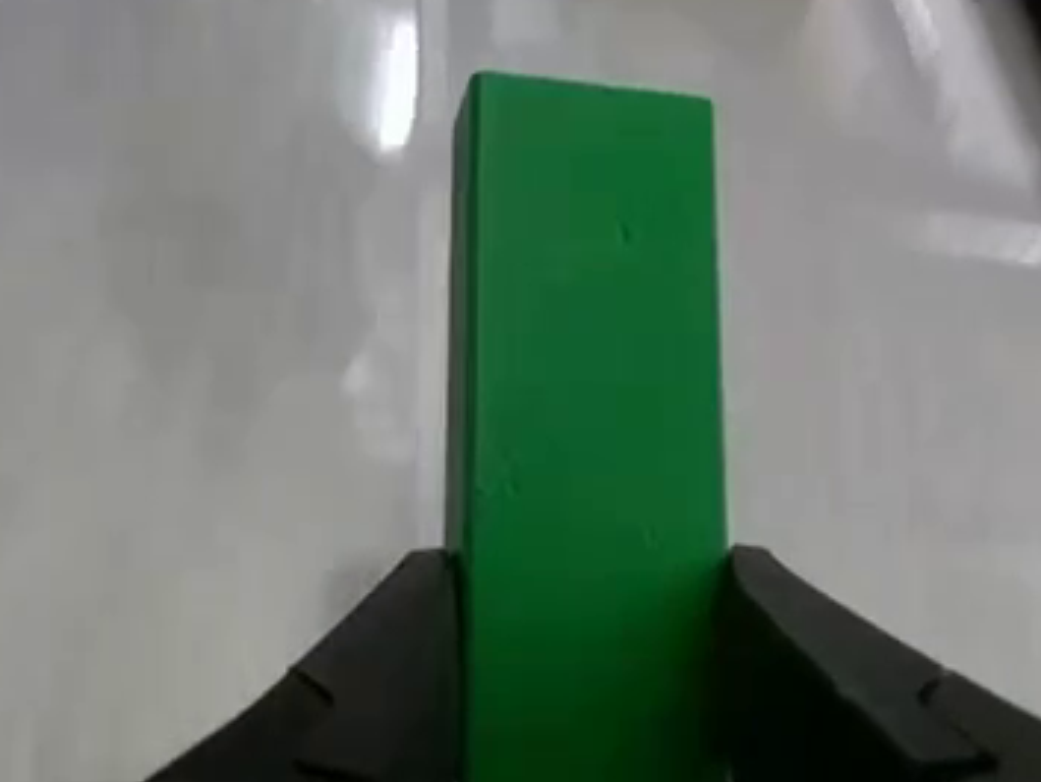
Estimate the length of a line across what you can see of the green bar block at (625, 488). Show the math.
Real span ≈ 2.6 cm
Edges: (451, 493), (720, 486)
Span in pixels = √((720 − 451)² + (493 − 486)²) = 269 px
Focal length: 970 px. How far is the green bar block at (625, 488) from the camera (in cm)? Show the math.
Depth = focal length × real span ÷ span in pixels = 970 × 2.6 ÷ 269 = 9.4 cm
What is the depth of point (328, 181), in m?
0.214
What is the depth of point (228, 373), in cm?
18.4
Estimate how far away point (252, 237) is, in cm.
20.2
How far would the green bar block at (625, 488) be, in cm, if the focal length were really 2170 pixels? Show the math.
Depth = focal length × real span ÷ span in pixels = 2170 × 2.6 ÷ 269 = 21.0 cm
